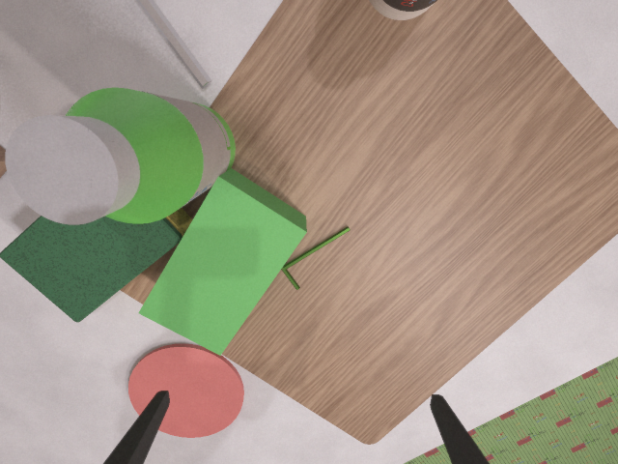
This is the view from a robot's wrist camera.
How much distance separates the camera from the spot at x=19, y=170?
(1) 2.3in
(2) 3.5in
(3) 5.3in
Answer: (2) 3.5in
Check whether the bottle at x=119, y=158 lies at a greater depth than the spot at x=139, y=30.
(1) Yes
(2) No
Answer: (2) No
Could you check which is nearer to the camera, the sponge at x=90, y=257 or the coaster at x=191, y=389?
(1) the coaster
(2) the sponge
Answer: (2) the sponge
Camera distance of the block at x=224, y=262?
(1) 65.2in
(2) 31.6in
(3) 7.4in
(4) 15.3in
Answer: (3) 7.4in
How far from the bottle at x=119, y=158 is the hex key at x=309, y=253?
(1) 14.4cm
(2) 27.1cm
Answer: (1) 14.4cm
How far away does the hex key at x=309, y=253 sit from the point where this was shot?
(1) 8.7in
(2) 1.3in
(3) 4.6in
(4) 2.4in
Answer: (1) 8.7in
